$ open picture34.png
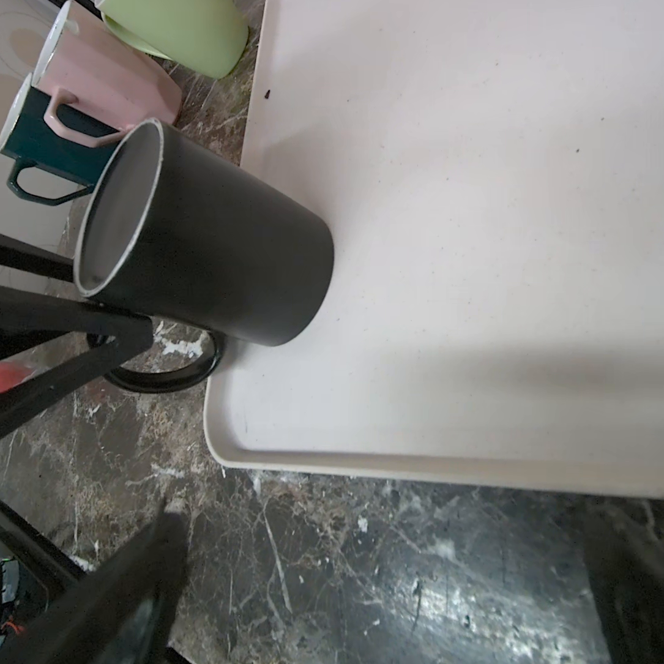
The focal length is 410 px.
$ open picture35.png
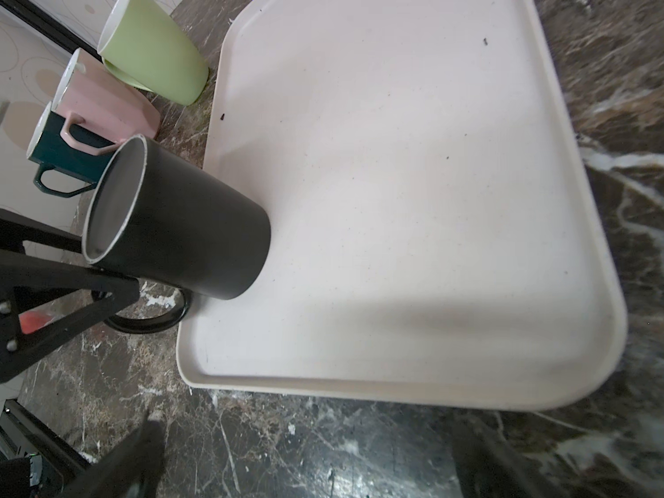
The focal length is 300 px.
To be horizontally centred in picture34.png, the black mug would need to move right.
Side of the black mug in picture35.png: left.
